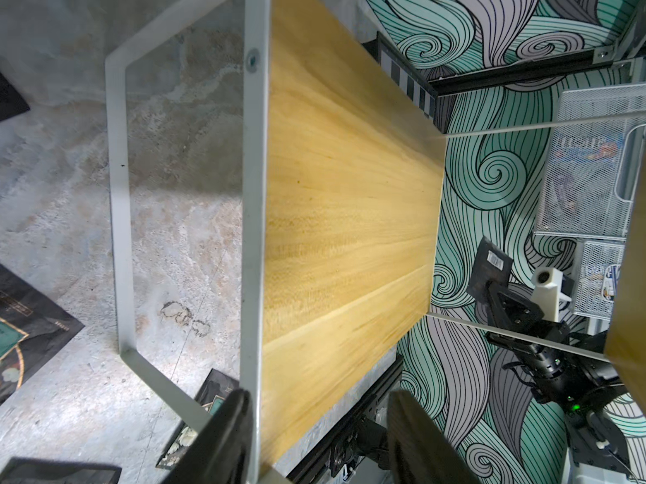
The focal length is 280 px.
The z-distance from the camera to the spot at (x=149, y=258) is 22.7 centimetres.
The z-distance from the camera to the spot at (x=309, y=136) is 12.5 centimetres.
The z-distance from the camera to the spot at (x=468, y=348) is 76.3 centimetres.
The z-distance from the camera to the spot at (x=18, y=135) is 16.1 centimetres.
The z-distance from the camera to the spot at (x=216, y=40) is 25.6 centimetres.
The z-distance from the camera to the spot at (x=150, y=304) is 23.0 centimetres.
